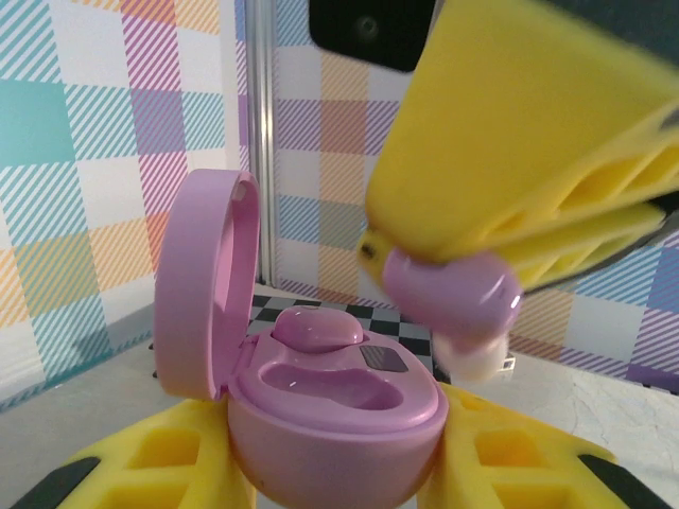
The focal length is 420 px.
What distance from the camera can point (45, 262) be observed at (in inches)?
19.42

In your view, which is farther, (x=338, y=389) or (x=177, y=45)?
(x=177, y=45)

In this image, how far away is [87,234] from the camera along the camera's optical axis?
1.755 feet

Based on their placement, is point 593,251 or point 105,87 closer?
point 593,251

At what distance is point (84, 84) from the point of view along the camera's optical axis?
0.499 metres

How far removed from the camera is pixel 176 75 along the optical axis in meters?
0.615

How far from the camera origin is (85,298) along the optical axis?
0.545 meters

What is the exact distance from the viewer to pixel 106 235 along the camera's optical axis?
1.830ft

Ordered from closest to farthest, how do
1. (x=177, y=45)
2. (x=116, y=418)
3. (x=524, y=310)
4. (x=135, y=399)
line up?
(x=116, y=418) → (x=135, y=399) → (x=177, y=45) → (x=524, y=310)

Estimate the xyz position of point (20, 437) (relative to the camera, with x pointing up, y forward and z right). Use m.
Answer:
(-0.183, 0.416, -0.316)

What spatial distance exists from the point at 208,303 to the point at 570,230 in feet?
0.201

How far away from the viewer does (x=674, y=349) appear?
567 mm

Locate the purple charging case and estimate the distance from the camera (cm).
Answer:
(340, 425), 5.8 cm

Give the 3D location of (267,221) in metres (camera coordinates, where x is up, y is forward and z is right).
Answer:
(0.069, 0.825, -0.130)

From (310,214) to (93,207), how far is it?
1.229 feet

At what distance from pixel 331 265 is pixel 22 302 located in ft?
1.595

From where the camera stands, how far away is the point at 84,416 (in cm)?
44.6

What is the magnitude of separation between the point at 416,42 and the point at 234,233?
9.1 centimetres
